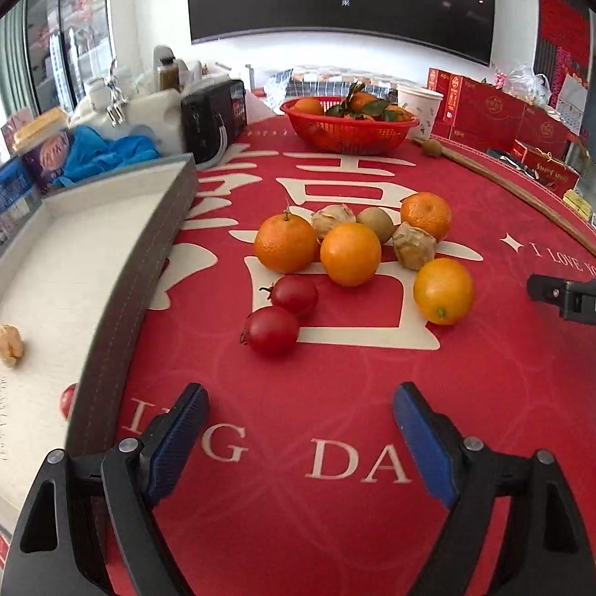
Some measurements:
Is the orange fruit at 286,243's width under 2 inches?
Yes
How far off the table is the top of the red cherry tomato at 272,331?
Around 0.7 inches
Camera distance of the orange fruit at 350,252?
Around 5.5 inches
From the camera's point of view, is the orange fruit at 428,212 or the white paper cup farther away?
The white paper cup
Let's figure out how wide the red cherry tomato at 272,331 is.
Around 0.9 inches
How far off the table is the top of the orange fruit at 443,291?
Around 1.2 inches
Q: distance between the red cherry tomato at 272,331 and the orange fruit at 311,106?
Around 10.8 inches
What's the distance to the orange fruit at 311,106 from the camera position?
Around 10.0 inches
